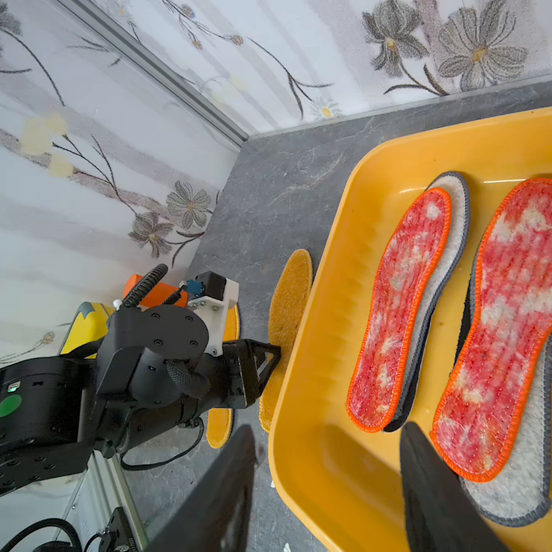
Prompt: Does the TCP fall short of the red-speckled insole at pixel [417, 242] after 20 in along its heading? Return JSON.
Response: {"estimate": false}

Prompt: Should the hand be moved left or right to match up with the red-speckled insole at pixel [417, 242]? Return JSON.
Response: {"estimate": "right"}

